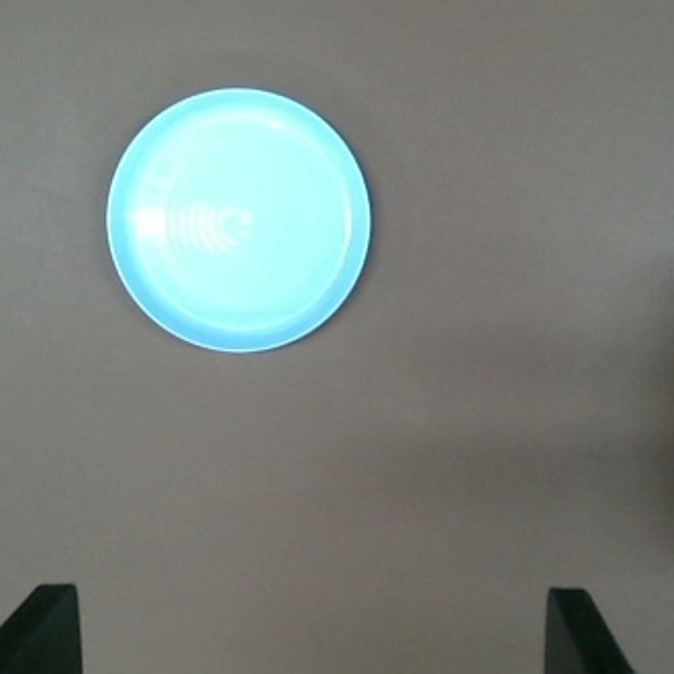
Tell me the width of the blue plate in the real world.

~0.186 metres.

